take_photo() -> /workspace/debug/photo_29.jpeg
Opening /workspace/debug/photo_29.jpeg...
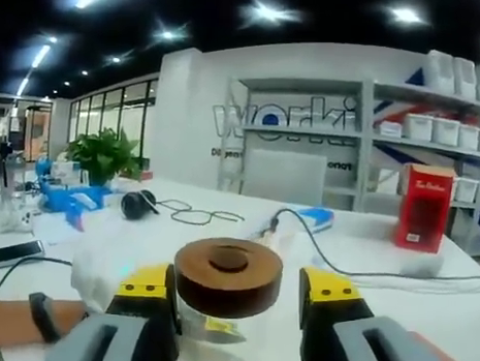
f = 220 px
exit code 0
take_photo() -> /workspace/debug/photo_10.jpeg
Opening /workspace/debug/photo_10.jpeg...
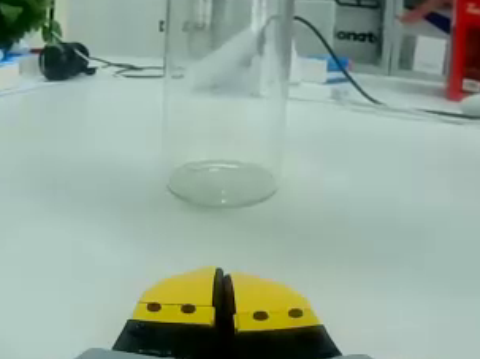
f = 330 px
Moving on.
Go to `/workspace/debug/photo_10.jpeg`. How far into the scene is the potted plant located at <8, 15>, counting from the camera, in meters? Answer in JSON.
{"answer_m": 0.61}

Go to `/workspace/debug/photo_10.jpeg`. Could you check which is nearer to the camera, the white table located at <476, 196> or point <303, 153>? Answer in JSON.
{"answer": "white table located at <476, 196>"}

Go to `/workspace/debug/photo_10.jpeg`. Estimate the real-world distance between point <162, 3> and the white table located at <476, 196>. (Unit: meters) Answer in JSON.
{"answer_m": 3.12}

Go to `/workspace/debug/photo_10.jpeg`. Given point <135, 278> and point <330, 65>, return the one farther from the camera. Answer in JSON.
{"answer": "point <330, 65>"}

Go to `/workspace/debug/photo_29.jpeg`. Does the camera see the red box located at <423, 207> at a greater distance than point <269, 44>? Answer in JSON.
{"answer": false}

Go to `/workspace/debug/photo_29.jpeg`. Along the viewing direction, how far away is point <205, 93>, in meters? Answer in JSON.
{"answer_m": 3.07}

